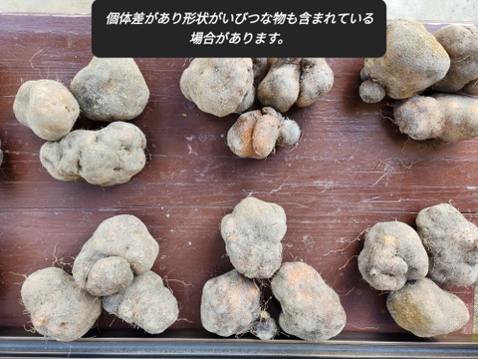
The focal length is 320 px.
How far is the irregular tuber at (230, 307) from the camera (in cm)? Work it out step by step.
Edge pixels: (230, 270), (230, 336)
Physical size ≈ 9.1 cm
Apparent size = 336 - 270 = 66 px
Depth = focal length · physical size / apparent size = 320 · 9.1 / 66 = 44.1 cm
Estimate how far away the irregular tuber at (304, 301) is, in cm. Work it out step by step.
Edge pixels: (307, 264), (307, 340)
Physical size ≈ 10.8 cm
Apparent size = 340 - 264 = 76 px
Depth = focal length · physical size / apparent size = 320 · 10.8 / 76 = 45.5 cm
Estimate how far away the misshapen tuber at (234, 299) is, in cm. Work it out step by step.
Edge pixels: (231, 270), (231, 336)
Physical size ≈ 9.2 cm
Apparent size = 336 - 270 = 66 px
Depth = focal length · physical size / apparent size = 320 · 9.2 / 66 = 44.6 cm
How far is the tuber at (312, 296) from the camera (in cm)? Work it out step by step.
Edge pixels: (305, 263), (305, 340)
Physical size ≈ 10.9 cm
Apparent size = 340 - 263 = 77 px
Depth = focal length · physical size / apparent size = 320 · 10.9 / 77 = 45.3 cm
